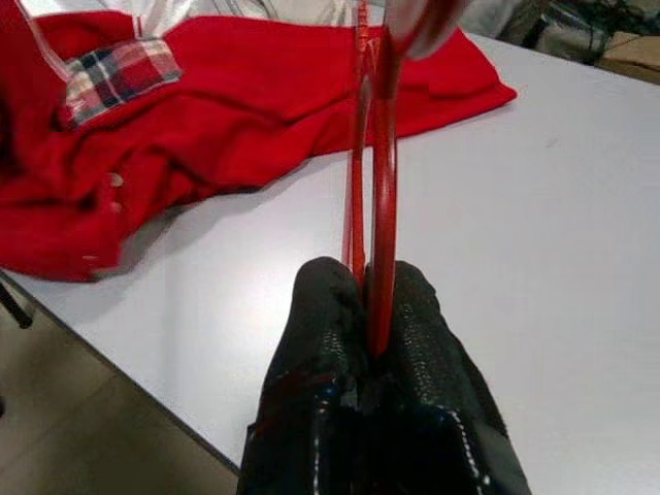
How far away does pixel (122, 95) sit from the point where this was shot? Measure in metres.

0.311 metres

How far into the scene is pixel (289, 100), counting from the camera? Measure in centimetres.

37.7 centimetres

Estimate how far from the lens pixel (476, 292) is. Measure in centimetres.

27.8 centimetres

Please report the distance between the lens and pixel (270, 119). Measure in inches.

14.1 inches

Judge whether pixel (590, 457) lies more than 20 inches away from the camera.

no

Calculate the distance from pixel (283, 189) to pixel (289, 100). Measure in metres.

0.093 metres

